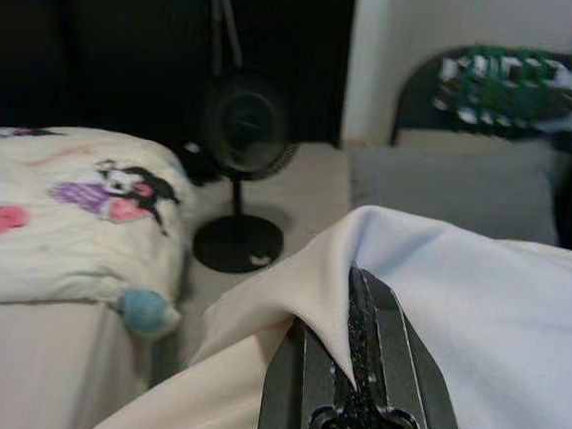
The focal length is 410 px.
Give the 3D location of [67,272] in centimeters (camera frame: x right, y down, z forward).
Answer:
(-33.3, 8.9, 61.4)

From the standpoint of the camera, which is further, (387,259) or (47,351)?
(47,351)

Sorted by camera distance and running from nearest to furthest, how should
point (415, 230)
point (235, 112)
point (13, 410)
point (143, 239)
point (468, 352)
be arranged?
point (468, 352) < point (415, 230) < point (13, 410) < point (143, 239) < point (235, 112)

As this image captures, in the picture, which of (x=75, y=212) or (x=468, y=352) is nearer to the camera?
(x=468, y=352)

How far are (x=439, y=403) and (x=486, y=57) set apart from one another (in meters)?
0.889

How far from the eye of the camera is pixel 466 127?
0.835 metres

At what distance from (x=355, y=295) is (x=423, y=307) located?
23 millimetres

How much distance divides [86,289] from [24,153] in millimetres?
458

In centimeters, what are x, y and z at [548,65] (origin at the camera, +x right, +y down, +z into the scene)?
(50.4, -28.7, 77.3)

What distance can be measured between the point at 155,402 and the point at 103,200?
73.6cm

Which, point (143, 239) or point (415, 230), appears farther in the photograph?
point (143, 239)

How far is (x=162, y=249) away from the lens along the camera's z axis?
752mm

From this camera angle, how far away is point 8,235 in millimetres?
657

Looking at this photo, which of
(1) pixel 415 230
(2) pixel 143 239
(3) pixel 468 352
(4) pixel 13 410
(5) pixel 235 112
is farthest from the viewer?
(5) pixel 235 112

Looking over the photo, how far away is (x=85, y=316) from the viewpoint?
1.920 feet

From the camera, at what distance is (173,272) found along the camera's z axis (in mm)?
755

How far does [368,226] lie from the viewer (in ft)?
0.376

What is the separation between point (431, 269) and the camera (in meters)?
0.112

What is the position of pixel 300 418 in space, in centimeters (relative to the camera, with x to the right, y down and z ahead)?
(0.2, 3.4, 6.6)

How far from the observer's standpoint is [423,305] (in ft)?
0.337

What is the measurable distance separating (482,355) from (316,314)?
0.042 meters

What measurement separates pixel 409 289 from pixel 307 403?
5.0cm

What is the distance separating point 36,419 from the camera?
463mm
